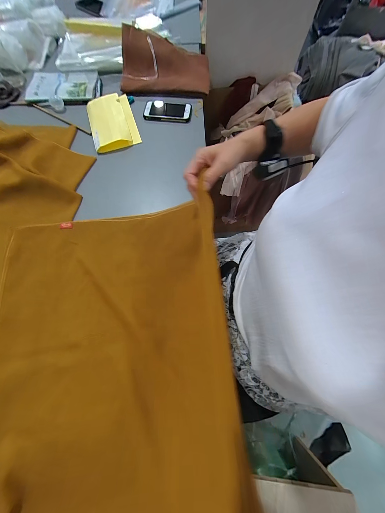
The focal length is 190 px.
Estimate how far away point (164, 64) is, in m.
0.52
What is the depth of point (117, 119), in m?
0.54
